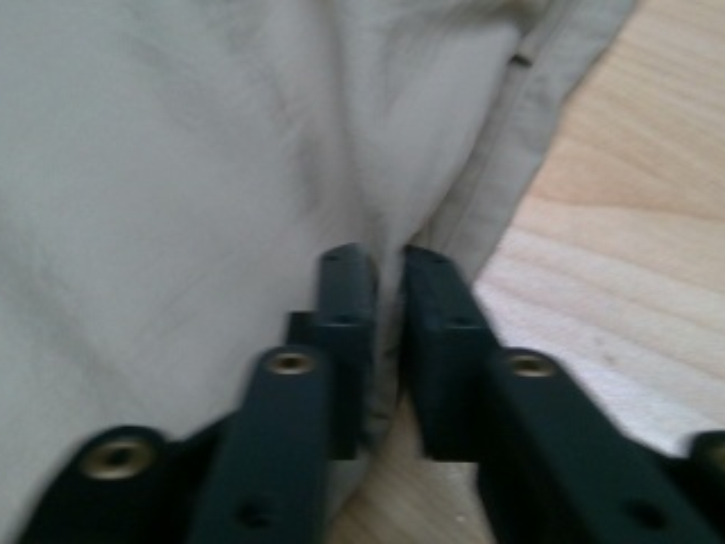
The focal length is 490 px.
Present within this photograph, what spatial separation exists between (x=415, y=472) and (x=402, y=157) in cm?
7.1

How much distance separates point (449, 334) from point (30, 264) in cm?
10.4

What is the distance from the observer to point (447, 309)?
0.264 ft

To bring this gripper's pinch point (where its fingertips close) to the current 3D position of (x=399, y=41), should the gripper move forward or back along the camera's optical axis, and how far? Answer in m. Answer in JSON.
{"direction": "forward", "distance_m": 0.031}

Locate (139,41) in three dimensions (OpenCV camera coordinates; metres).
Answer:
(-0.077, -0.080, 0.166)

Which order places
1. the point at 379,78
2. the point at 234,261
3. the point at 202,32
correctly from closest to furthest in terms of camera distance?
1. the point at 234,261
2. the point at 379,78
3. the point at 202,32

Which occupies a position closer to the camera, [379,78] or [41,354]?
[41,354]

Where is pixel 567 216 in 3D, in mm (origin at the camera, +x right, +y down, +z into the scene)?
(54, -15, 133)

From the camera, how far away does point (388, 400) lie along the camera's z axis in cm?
9.4

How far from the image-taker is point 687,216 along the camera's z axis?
0.435ft

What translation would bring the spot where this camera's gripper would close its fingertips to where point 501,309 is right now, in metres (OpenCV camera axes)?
(0.030, 0.003, 0.009)

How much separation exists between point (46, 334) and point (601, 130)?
156 mm

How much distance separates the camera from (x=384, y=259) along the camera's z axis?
106mm

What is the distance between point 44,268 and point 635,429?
0.141m

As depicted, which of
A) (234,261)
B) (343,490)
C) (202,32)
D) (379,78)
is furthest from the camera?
(202,32)

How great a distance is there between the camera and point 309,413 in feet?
0.199

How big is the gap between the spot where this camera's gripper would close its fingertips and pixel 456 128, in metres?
0.049

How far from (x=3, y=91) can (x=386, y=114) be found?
0.132 m

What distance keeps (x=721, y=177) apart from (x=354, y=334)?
122 millimetres

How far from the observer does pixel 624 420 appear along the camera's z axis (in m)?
0.110

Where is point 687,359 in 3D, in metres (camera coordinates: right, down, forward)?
(0.074, 0.020, 0.115)

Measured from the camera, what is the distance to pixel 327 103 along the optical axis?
0.137m

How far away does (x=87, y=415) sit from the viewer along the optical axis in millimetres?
95

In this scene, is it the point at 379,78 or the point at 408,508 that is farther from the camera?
the point at 379,78

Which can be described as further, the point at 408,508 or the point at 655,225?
the point at 655,225

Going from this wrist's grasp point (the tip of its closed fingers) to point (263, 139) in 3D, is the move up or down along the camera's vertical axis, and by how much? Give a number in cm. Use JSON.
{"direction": "up", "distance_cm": 4.3}

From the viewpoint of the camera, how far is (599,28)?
16.1 centimetres
